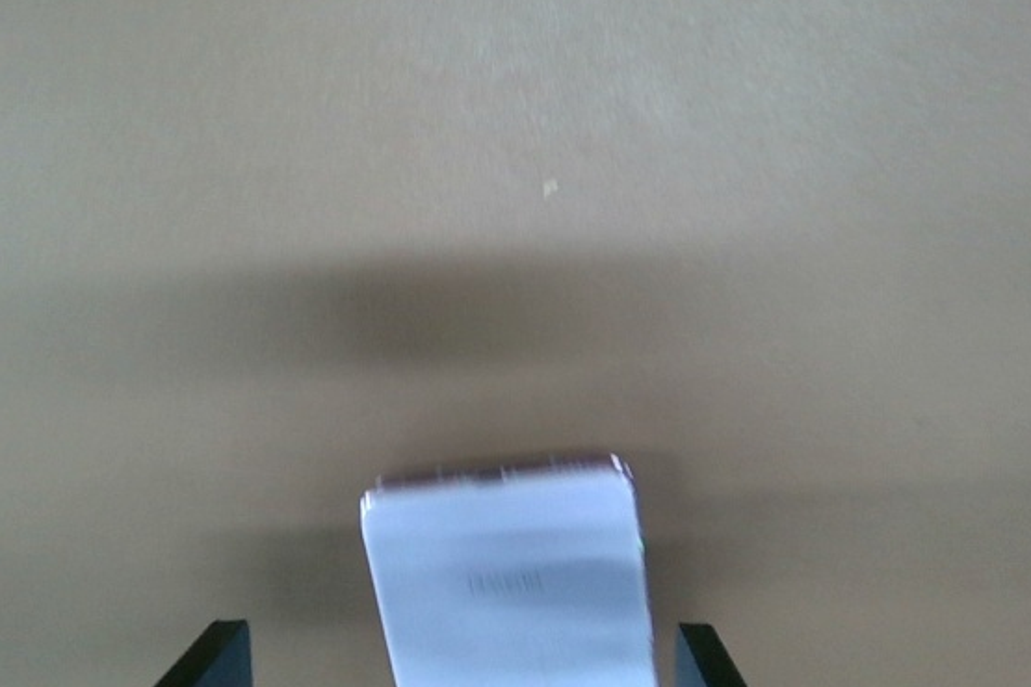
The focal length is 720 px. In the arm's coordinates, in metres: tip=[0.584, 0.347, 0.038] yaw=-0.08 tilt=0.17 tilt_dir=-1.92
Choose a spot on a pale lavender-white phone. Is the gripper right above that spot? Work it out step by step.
Pale lavender-white phone: pixel (508, 611)
Where the gripper would land: (475, 571)
Gap right in the image ≈ 0.008 m
Gap up in the image ≈ -0.013 m
Image right, in the arm's axes = (cos(yaw), sin(yaw)) = (cos(-0.08), sin(-0.08)) = (0.997, -0.080)
Image up, in the arm's axes = (-sin(yaw), cos(yaw)) = (0.080, 0.997)
Move = gap right × image right + gap up × image up = 0.008 × (0.997, -0.080) + (-0.013) × (0.080, 0.997) = (0.007, -0.014) m
Target = tip + move = (0.584, 0.347) + (0.007, -0.014) = (0.591, 0.333) m
Distance to move = √(0.007² + (-0.014)²) = 0.016 m
Lined up (within 0.02 m)? 0.016 < 0.02, so yes
